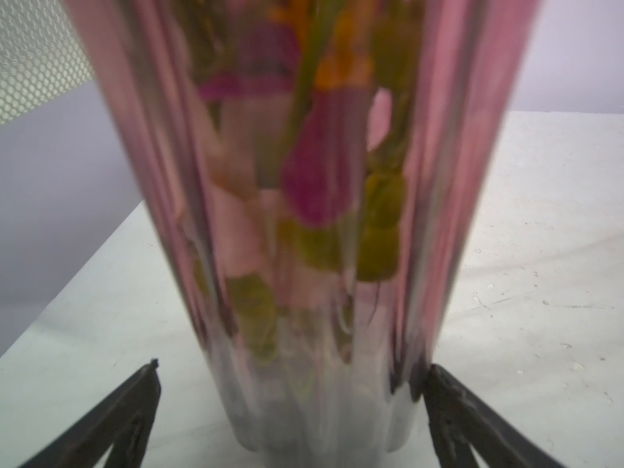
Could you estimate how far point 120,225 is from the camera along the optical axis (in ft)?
0.838

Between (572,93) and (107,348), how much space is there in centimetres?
55.3

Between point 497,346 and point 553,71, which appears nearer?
point 497,346

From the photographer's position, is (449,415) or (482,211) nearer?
(449,415)

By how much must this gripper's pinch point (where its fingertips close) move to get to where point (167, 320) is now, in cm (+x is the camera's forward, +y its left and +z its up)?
(9.0, 9.9, -1.0)

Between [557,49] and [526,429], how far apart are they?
1.284 ft

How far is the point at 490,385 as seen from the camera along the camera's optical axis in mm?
154

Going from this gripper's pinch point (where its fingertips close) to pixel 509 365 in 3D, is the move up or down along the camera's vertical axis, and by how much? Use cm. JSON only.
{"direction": "down", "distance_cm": 2.1}

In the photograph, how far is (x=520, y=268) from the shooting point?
20.2cm

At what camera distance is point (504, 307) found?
7.20 inches

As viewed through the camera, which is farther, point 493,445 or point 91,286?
point 91,286

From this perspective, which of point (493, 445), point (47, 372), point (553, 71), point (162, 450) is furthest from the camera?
point (553, 71)

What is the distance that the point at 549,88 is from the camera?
1.153 feet

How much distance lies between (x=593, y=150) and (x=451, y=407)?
347 millimetres

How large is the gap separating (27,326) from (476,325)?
0.327 m

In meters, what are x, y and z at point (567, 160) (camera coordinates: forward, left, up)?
(0.282, -0.256, 0.069)

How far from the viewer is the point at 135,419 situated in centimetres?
7.8

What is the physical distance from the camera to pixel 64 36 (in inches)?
4.52

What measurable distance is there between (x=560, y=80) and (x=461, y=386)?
16.86 inches

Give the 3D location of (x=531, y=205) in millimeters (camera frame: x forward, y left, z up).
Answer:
(243, -190, 24)

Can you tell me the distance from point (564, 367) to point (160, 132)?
0.731 ft

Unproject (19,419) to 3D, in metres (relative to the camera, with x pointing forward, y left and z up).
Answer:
(0.147, 0.177, -0.106)

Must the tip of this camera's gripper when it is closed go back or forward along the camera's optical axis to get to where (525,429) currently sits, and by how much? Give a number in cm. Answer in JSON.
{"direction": "forward", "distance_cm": 4.5}

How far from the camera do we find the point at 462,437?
0.078 m

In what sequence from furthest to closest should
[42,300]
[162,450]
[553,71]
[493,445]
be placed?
1. [553,71]
2. [42,300]
3. [162,450]
4. [493,445]

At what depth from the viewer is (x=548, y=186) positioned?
25.8cm

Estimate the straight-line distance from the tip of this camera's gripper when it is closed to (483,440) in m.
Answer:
0.056
